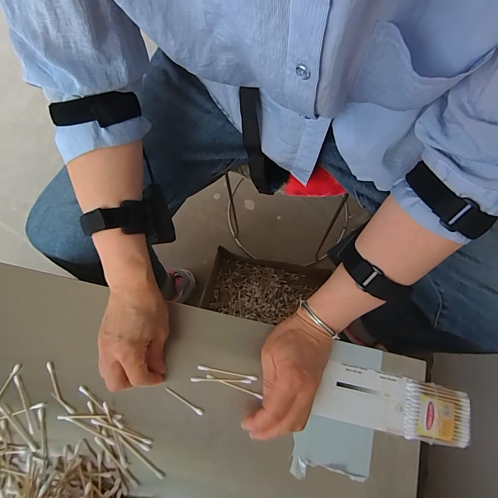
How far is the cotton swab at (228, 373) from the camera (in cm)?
38.3
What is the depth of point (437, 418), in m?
0.35
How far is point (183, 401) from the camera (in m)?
0.37
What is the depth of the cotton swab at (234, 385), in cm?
37.9
